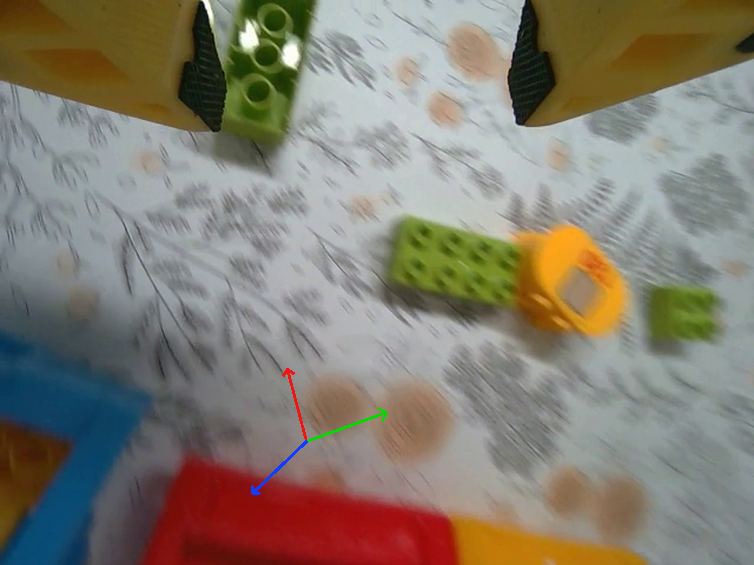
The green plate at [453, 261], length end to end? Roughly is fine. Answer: Estimated 0.07 m.
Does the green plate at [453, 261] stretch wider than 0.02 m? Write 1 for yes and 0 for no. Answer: 1
